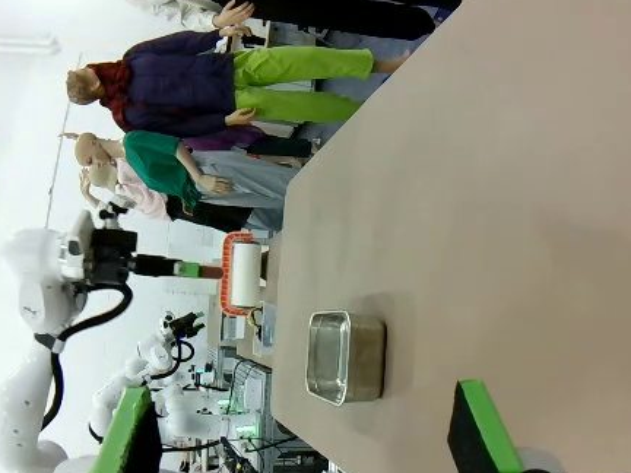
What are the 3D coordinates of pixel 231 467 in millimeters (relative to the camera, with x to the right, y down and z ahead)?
(-408, 1119, 2383)

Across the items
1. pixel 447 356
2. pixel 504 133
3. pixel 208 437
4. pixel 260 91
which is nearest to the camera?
pixel 504 133

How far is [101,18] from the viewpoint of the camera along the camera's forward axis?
3998 mm

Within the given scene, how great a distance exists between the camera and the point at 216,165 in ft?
9.187

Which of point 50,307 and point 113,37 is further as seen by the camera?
point 113,37

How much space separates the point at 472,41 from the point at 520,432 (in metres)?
0.412

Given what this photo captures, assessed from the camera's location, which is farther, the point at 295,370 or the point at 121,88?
the point at 121,88

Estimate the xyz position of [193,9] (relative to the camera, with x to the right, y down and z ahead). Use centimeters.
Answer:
(-51.9, -97.5, 209.3)

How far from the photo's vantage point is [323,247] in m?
0.995

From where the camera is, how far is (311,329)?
824mm

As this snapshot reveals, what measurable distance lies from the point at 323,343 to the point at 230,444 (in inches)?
62.31

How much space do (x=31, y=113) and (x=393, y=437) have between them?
4466mm

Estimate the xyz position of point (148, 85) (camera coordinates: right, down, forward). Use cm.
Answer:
(-84.2, -76.9, 252.3)

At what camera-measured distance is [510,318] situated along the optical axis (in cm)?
44.2

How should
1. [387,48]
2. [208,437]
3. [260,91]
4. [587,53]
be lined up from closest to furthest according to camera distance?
[587,53] → [208,437] → [260,91] → [387,48]

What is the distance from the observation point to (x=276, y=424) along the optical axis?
2133mm

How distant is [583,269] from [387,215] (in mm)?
387

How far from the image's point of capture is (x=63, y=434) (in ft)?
12.458

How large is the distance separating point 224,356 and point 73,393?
4.271 ft

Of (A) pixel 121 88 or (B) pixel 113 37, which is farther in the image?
(B) pixel 113 37

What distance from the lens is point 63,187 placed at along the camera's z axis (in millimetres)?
4115

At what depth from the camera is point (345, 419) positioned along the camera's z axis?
77.9 cm

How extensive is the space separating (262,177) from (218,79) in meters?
0.581
